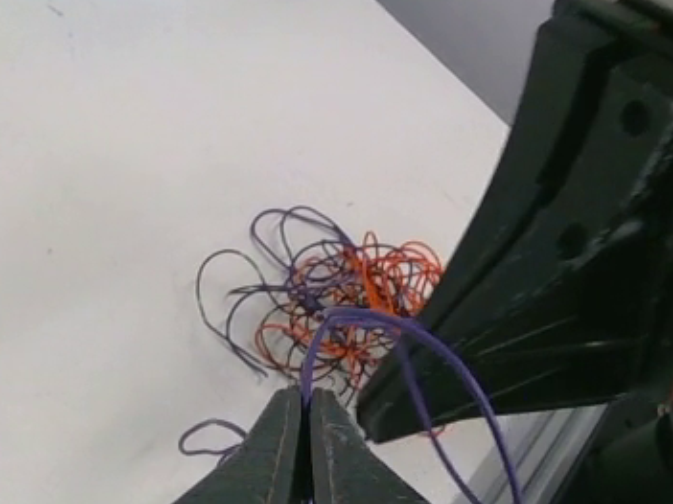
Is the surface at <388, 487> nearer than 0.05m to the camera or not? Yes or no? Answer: no
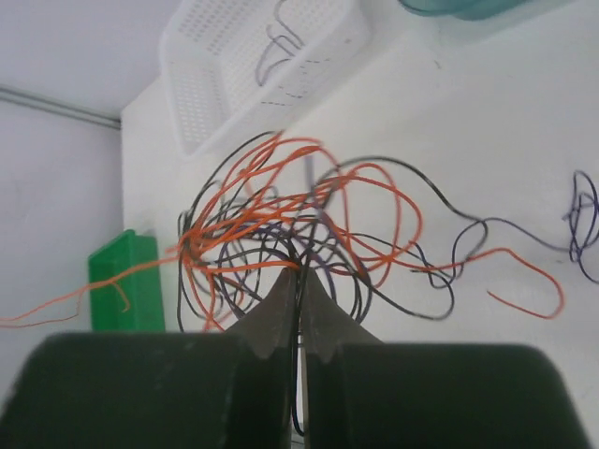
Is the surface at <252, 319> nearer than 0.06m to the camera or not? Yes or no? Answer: no
